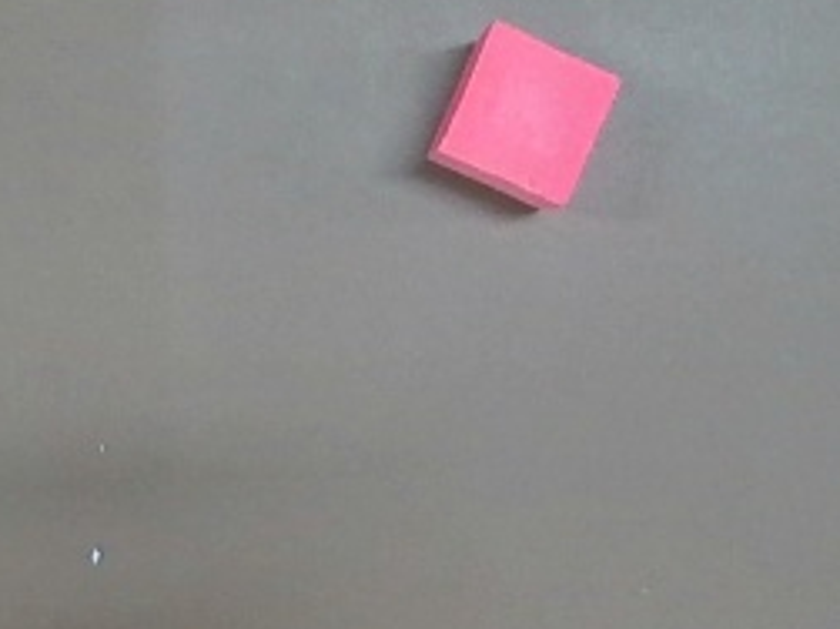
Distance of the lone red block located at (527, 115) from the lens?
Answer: 0.553 metres
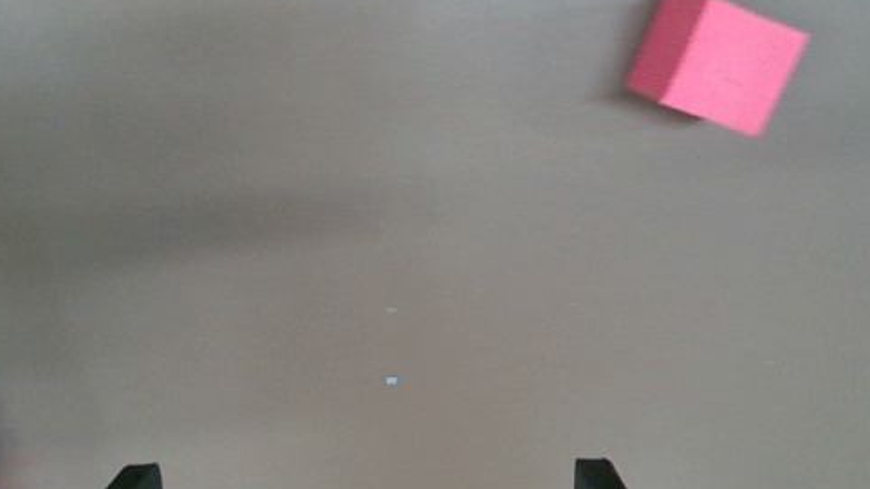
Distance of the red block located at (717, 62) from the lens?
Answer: 0.371 metres
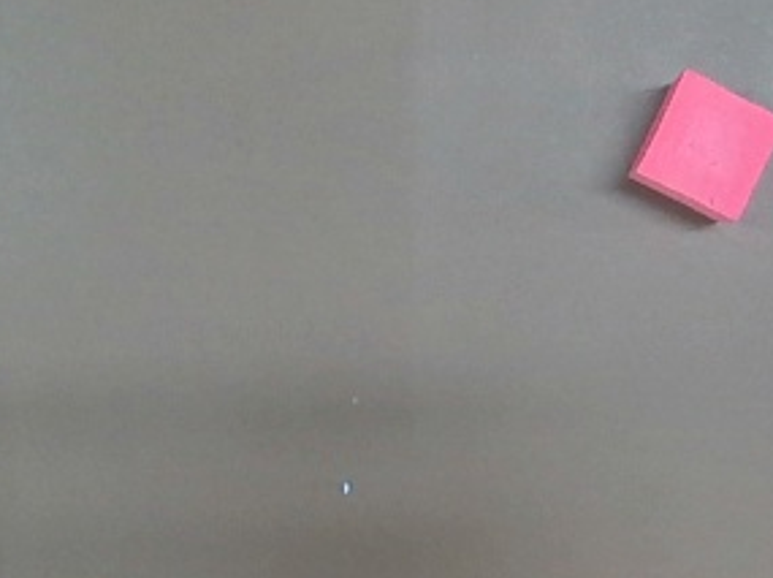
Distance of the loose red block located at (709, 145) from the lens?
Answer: 0.554 metres
